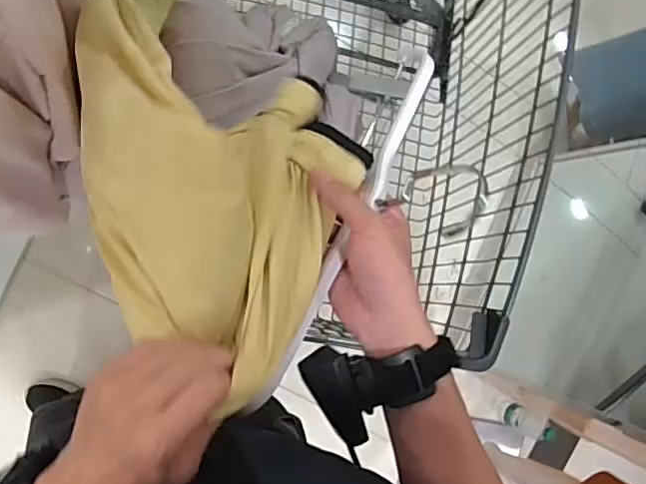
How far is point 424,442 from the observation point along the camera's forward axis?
39.2 centimetres

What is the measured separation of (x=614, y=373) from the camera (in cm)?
156.5

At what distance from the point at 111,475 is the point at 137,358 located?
6.9 centimetres

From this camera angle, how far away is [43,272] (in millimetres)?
1238

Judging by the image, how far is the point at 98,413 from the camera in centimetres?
31.8

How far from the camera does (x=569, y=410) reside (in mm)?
1479

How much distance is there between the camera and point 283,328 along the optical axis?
37.4 cm

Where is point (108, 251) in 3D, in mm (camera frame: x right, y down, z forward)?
(-148, 5, 409)

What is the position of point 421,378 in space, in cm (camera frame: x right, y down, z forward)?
(6.7, 8.6, 39.3)

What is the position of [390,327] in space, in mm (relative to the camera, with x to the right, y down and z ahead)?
(45, 54, 399)

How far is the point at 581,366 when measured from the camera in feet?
5.032

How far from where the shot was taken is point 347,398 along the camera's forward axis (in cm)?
41.2

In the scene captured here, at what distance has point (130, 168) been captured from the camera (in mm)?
385

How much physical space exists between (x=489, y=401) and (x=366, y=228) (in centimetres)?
126.2

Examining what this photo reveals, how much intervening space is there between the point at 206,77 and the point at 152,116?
0.554 ft
